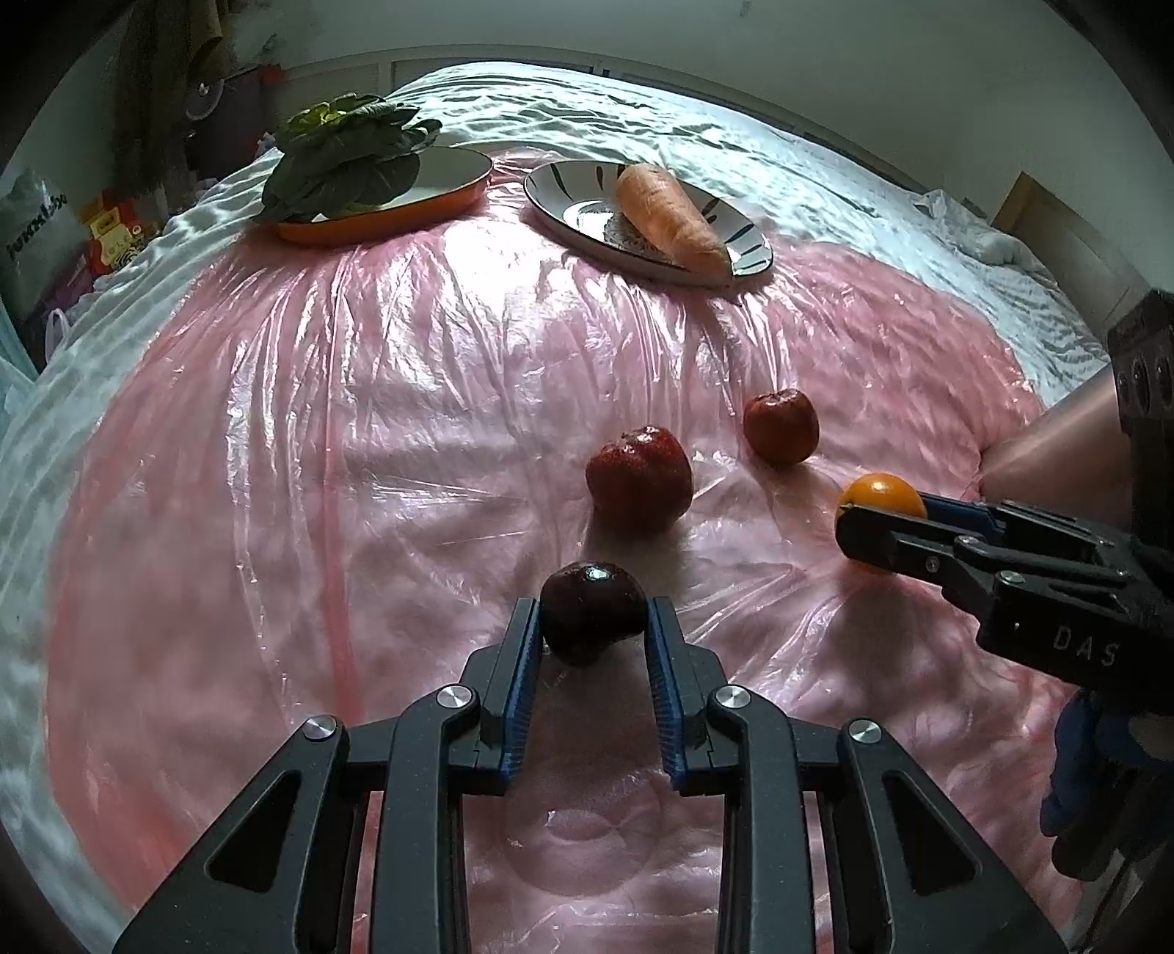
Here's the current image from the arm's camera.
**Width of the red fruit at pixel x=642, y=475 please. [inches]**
about 1.3 in

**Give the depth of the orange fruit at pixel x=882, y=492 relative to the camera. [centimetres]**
about 13.9 cm

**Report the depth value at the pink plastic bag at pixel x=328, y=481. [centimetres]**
about 12.6 cm

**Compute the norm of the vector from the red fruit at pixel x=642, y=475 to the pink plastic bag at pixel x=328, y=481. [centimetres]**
about 10.0 cm

